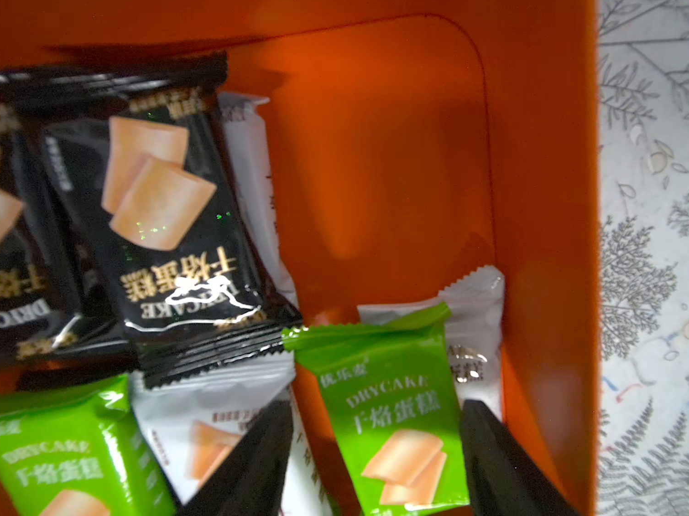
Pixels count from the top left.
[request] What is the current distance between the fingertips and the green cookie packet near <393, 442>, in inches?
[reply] 0.6 inches.
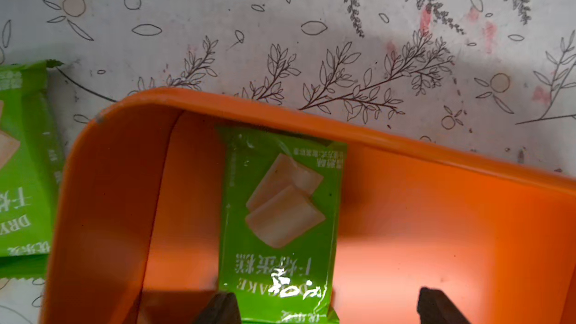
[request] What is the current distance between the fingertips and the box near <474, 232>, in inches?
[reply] 3.1 inches.
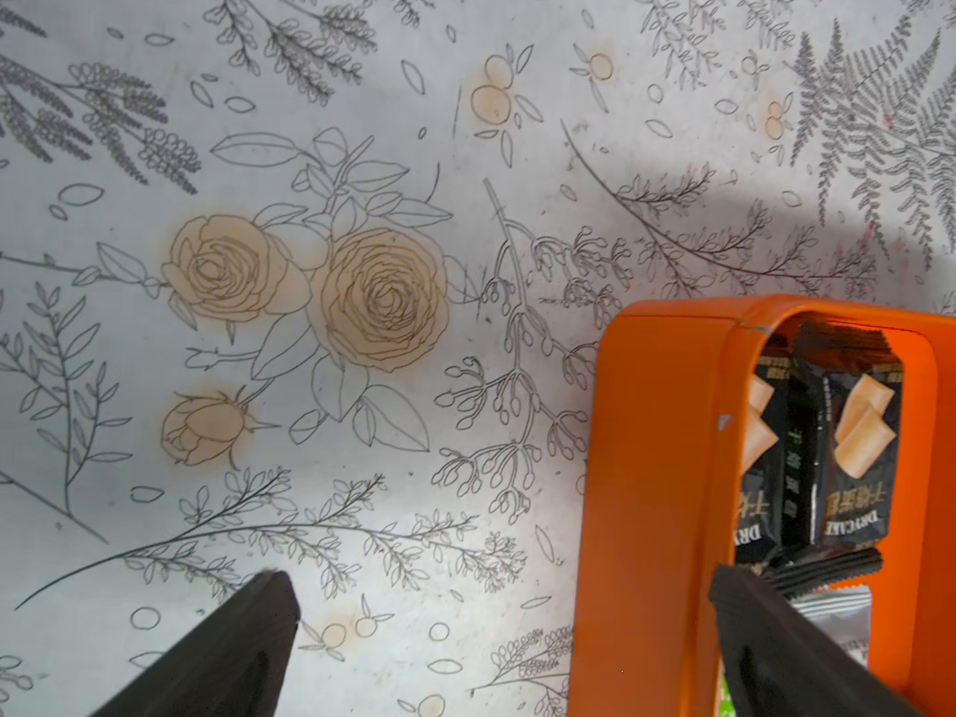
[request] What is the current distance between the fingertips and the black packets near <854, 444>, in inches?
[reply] 5.2 inches.
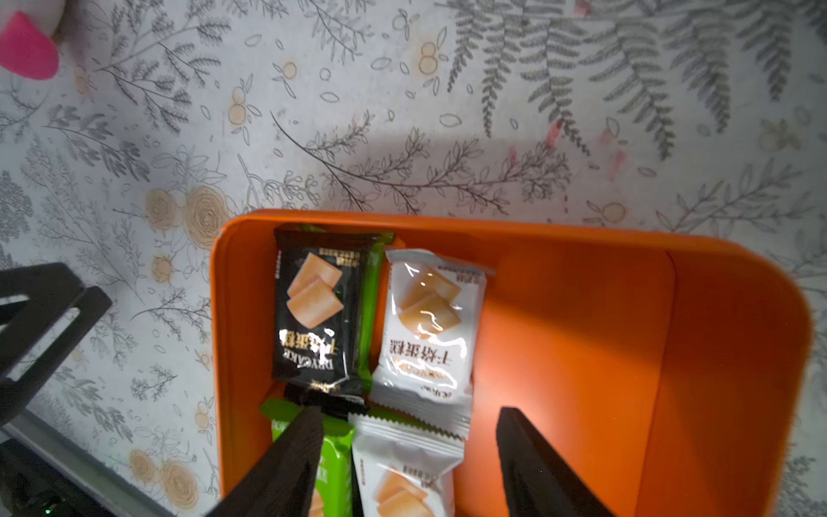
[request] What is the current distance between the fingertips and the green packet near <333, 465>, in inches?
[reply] 2.7 inches.
